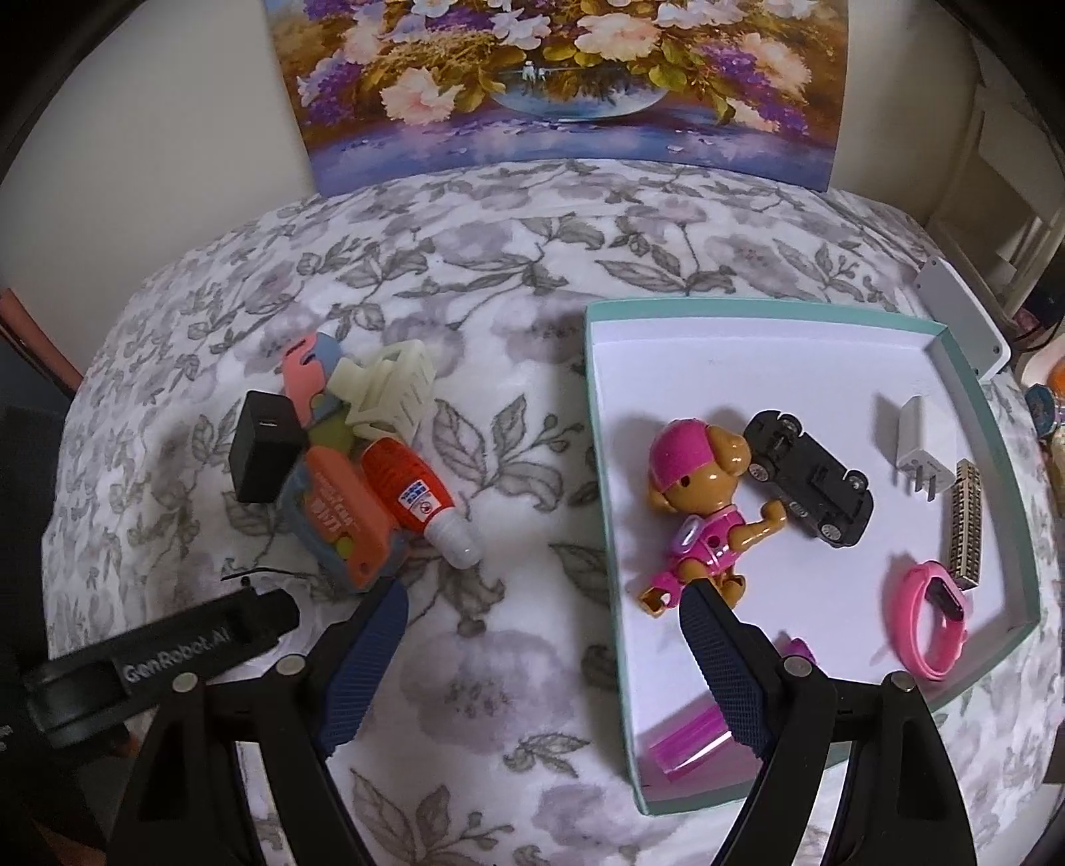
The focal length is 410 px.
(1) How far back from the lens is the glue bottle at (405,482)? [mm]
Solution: 179 mm.
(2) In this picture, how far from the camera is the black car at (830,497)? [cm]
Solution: 15 cm.
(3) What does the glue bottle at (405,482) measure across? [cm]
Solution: 3 cm.
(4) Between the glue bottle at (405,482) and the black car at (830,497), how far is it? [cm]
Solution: 19 cm.
